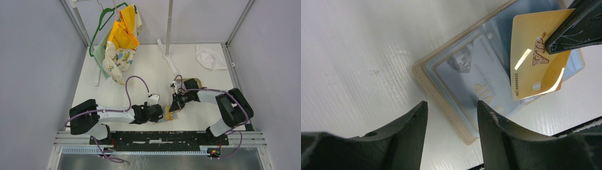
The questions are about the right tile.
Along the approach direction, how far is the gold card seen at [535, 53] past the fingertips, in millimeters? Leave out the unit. 27
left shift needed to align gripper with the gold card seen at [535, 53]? No.
